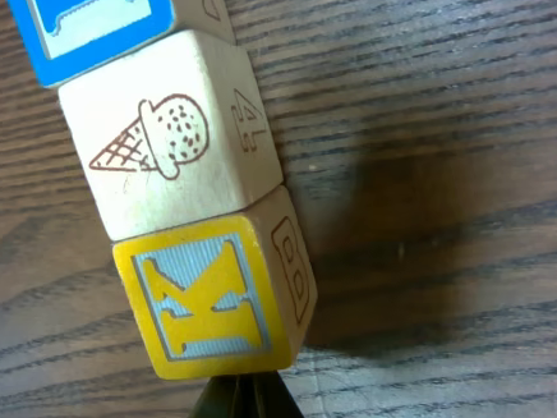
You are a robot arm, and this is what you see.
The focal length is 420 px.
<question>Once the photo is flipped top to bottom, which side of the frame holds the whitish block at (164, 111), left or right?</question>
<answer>Left.</answer>
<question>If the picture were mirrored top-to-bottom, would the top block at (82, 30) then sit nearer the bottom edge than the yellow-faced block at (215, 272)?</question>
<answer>Yes.</answer>
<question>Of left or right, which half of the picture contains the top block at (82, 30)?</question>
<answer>Left.</answer>
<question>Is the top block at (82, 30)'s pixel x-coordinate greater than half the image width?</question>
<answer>No.</answer>
